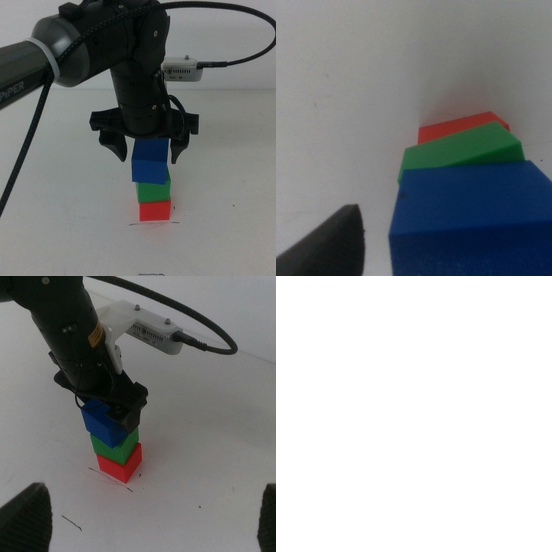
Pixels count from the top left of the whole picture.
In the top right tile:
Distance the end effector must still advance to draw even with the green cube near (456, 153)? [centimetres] Around 4.5cm forward.
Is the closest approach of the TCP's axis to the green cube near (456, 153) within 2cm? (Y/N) Y
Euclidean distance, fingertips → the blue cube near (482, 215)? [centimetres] Something like 1.5cm.
